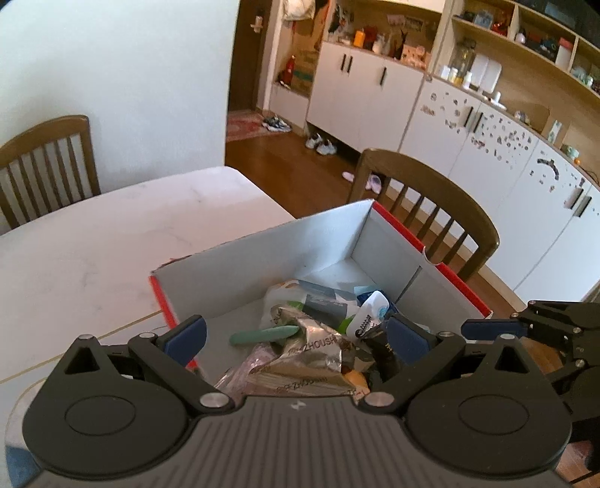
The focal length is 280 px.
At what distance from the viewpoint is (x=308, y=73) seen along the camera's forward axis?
2.194m

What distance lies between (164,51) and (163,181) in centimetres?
70.9

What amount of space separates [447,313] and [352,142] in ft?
6.804

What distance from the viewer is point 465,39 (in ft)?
4.168

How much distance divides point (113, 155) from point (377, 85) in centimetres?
174.7

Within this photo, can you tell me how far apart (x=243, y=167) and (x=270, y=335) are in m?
1.914

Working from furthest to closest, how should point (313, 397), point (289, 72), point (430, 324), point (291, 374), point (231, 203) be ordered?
point (289, 72), point (231, 203), point (430, 324), point (291, 374), point (313, 397)

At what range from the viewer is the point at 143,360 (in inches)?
2.95

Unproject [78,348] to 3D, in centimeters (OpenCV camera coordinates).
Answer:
(-7.6, 3.4, 7.1)

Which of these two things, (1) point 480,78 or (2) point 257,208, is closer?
(2) point 257,208

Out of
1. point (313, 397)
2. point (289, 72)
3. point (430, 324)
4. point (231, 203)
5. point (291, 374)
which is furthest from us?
point (289, 72)

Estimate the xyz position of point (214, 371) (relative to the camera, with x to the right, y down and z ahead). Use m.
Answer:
(-0.087, 0.127, 0.267)

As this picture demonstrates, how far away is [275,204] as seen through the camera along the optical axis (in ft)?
1.610

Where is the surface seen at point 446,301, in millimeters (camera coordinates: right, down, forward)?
(177, 61, 298)

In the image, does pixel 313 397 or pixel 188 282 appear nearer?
pixel 313 397

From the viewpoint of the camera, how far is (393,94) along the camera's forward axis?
65.19 inches

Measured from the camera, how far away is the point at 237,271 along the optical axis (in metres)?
0.284

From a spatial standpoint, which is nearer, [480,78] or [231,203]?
[231,203]

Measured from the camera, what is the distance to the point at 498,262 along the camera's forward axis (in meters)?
1.483

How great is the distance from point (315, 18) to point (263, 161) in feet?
5.166

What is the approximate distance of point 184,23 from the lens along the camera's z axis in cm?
72.4

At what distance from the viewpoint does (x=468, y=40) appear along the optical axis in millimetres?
1264

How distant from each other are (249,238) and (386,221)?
0.177m
